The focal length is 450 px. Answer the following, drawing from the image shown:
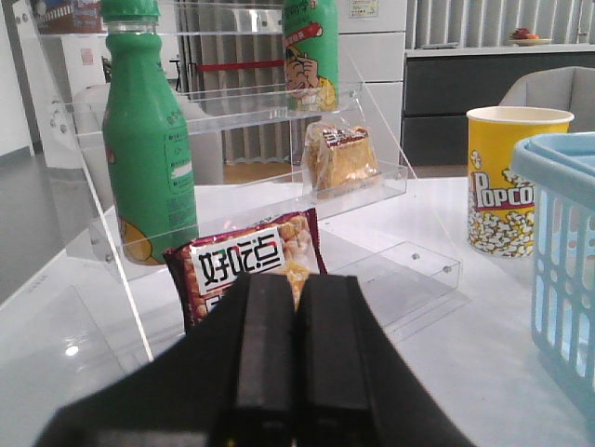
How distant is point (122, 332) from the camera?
1.527 ft

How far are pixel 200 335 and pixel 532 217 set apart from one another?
572 millimetres

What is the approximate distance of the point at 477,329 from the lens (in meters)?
0.45

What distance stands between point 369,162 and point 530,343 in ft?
0.78

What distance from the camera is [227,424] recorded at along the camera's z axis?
7.0 cm

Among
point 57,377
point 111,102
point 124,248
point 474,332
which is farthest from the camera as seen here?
point 474,332

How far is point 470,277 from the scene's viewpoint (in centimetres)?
55.0

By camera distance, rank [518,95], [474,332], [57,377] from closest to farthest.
1. [57,377]
2. [474,332]
3. [518,95]

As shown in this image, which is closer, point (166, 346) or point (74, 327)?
point (166, 346)

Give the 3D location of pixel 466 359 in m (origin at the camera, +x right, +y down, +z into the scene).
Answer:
(0.149, 0.139, 0.408)

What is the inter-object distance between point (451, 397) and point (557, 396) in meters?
0.08

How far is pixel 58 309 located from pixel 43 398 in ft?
0.49

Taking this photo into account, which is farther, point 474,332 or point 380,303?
point 380,303

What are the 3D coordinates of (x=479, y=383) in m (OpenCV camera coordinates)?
(0.149, 0.149, 0.380)

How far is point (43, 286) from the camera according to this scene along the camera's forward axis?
0.56 meters

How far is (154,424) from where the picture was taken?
6.1cm

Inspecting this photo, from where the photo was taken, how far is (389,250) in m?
0.62

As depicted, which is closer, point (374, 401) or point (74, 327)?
point (374, 401)

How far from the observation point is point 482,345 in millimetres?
426

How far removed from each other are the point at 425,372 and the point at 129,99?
32.8cm

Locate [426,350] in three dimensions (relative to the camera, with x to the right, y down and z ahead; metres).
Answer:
(0.118, 0.135, 0.421)

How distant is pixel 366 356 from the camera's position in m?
0.08

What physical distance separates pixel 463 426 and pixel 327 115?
353mm
